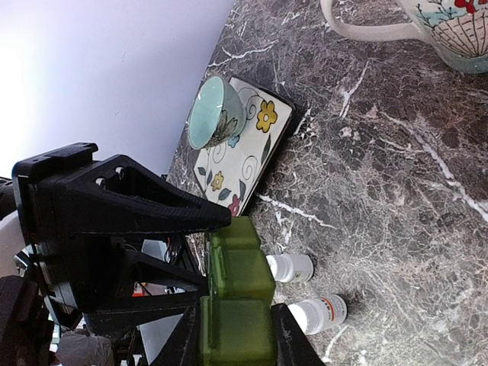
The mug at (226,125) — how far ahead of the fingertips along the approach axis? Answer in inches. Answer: ~11.6 inches
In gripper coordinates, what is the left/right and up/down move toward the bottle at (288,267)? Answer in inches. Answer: 1.9 inches to the right, then 3.5 inches down
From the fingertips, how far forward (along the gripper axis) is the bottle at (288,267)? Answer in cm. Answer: ~11.9 centimetres
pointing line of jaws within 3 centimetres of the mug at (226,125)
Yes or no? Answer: yes
